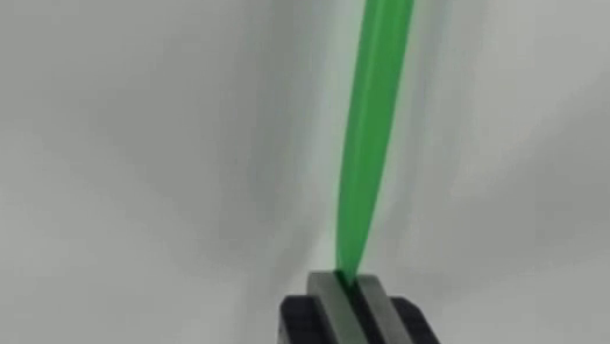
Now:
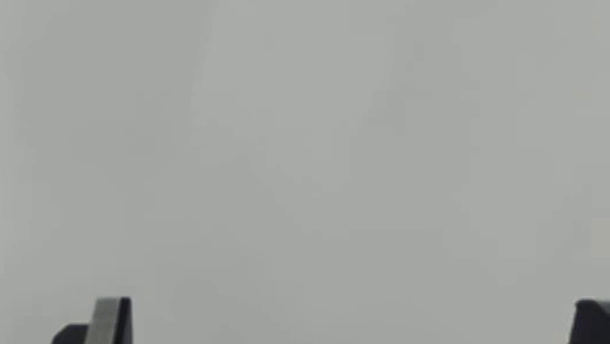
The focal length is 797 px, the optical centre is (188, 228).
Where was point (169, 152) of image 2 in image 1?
[548, 166]
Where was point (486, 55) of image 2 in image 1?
out of view
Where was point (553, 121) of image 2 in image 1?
out of view
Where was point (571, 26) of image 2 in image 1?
out of view
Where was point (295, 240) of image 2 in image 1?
out of view
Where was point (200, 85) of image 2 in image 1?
out of view
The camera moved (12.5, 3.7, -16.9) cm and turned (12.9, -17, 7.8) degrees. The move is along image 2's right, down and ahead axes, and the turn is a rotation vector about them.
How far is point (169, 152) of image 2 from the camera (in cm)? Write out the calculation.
In image 1: (548, 166)
Lens distortion: small
With the camera's turn undone = (548, 166) rotated by (-12.9, 17, -7.8) degrees = (886, 276)
Shift in x = 886 - 169 = 717 px
Pixels from centre = 886 - 188 = 698 px
Depth = (focal length * move right - pixels from centre * move ahead) / shift = (797 * 12.5 - 698 * (-16.9)) / 717 = (9962.5 - (-11796.2)) / 717 = 21758.7 / 717 = 30.3 cm
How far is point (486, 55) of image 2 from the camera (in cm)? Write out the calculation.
In image 1: out of view, so can't triangulate
Estimated depth ≈ 26.0 cm
